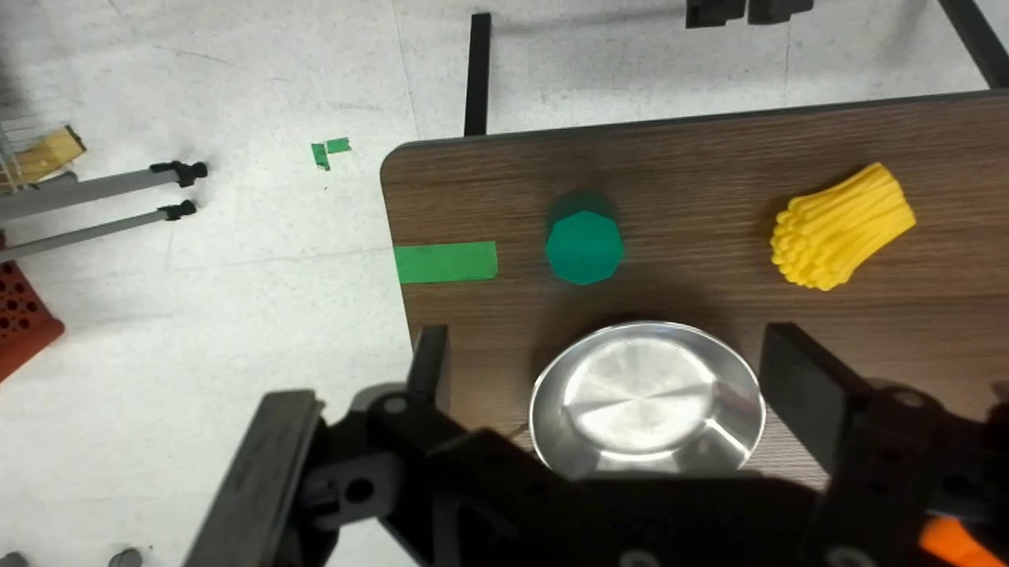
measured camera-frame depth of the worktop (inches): 12.4
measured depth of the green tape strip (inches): 13.5
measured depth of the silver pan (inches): 14.1
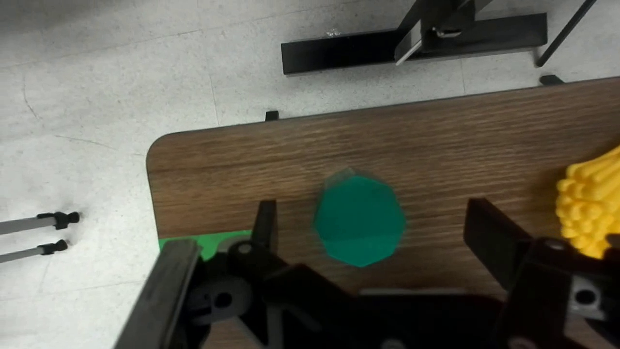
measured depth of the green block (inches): 5.7
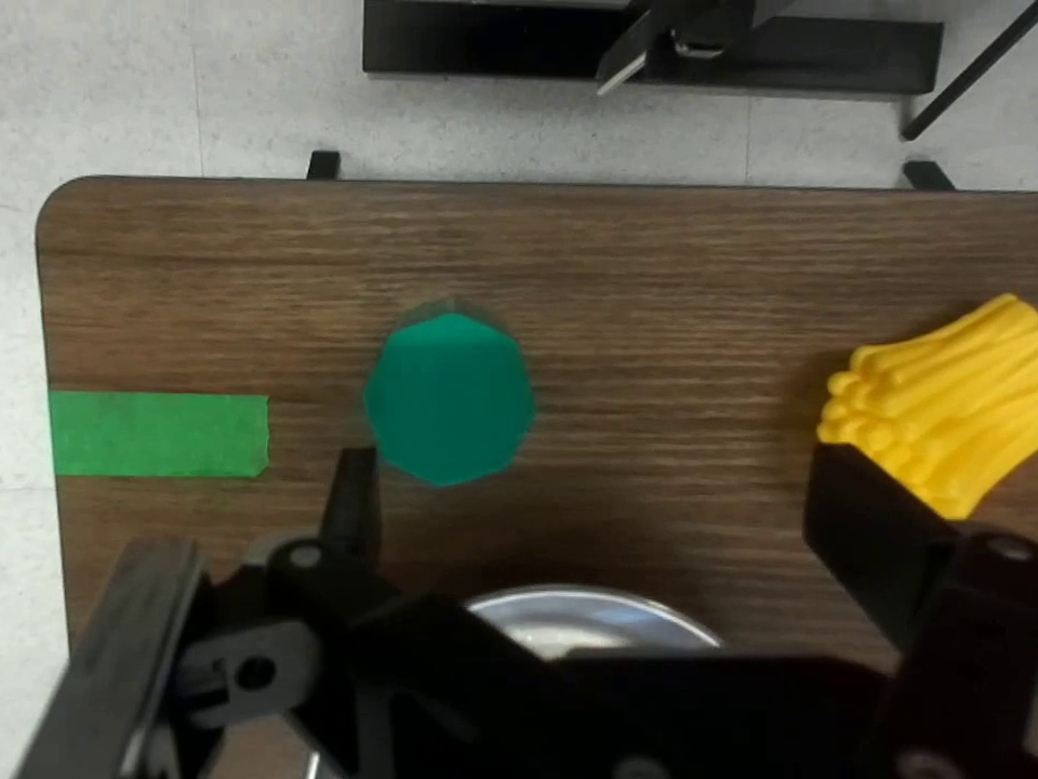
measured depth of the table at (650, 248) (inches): 8.4
